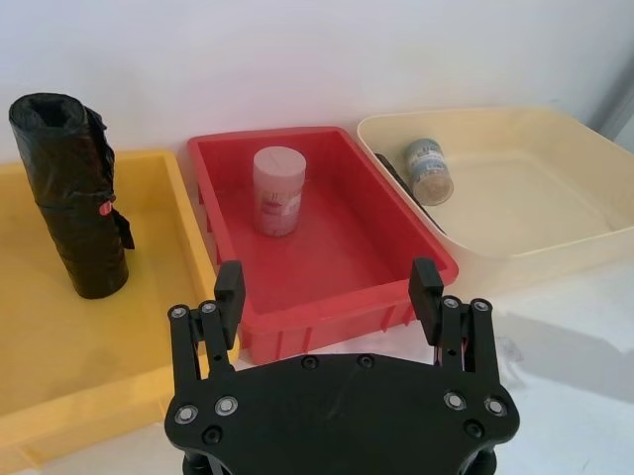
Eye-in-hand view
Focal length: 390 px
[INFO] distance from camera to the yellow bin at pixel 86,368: 28.5 centimeters
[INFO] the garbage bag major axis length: 16.1 centimeters
